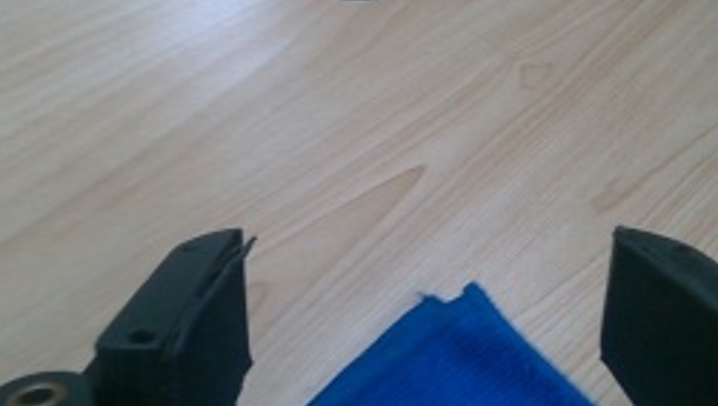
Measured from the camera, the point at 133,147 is two hundred fifteen millimetres away.
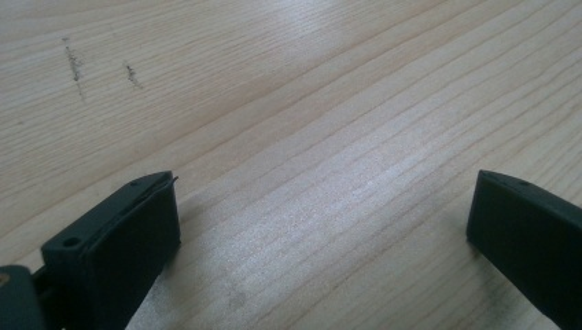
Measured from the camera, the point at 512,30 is one hundred thirty-eight millimetres away.
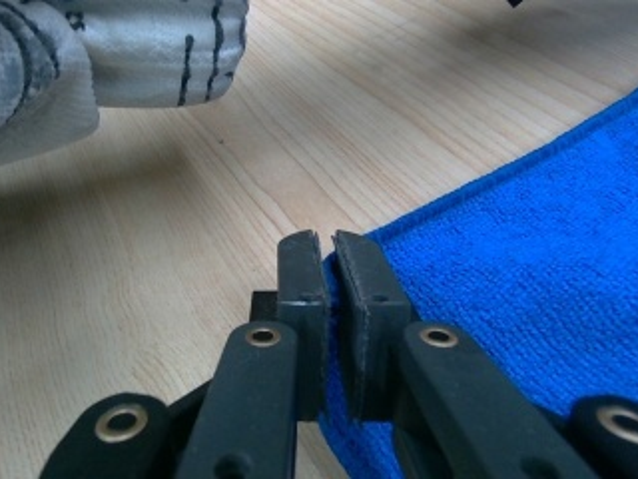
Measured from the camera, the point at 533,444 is forty-nine millimetres away.
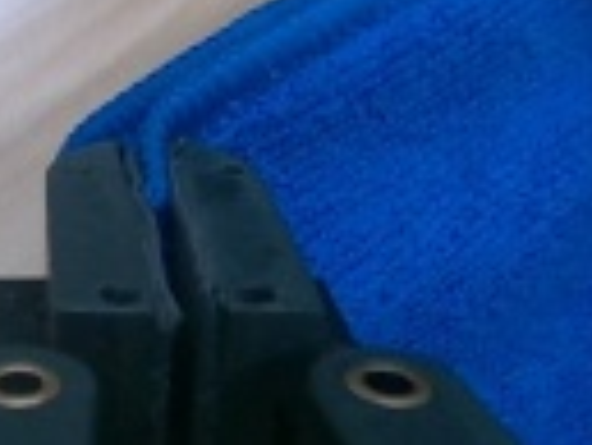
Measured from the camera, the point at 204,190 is ninety-six millimetres away.
